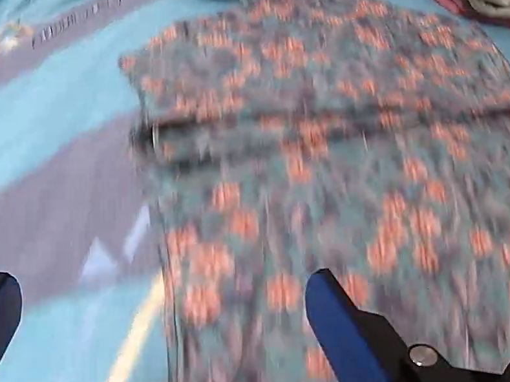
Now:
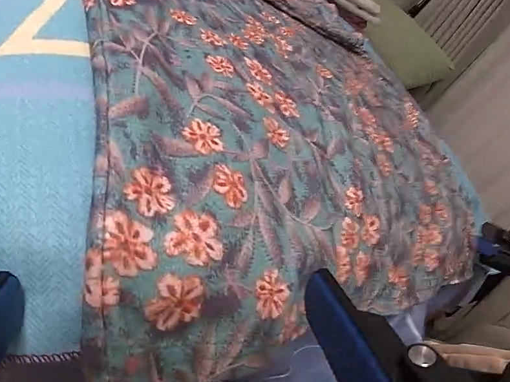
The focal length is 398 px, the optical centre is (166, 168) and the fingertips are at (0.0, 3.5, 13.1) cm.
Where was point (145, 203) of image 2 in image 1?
out of view
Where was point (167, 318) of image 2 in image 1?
out of view
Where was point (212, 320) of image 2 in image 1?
out of view
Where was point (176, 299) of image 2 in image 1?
out of view
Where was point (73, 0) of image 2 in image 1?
[156, 327]
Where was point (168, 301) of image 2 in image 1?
out of view
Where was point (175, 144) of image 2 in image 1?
out of view
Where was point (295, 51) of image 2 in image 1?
[445, 228]
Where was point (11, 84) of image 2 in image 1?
out of view
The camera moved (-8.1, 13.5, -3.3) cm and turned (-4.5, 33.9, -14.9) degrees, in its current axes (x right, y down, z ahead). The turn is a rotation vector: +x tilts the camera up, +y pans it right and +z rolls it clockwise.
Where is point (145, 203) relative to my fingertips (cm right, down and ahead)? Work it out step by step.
In image 1: out of view, so can't triangulate
Estimated depth ≈ 13.0 cm
Right of the camera = (x - centre x) * depth / focal length = (145 - 166) * 13.0 / 398 = -0.7 cm
Down from the camera = (y - centre y) * depth / focal length = (203 - 168) * 13.0 / 398 = 1.1 cm
Offset = (right, down, depth) - fingertips = (-0.7, 1.1, 13.0) - (0.0, 3.5, 13.1) = (-0.7, -2.4, -0.1) cm
Between the fingers? no
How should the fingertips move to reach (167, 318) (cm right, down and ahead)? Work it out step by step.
In image 1: out of view, so can't triangulate
Estimated depth ≈ 12.0 cm
Right of the camera ≈ 0.0 cm
Down from the camera ≈ 4.8 cm
Offset = (right, down, depth) - fingertips = (0.0, 4.8, 12.0) - (0.0, 3.5, 13.1) = (0.0, 1.3, -1.1) cm
Between the fingers? yes
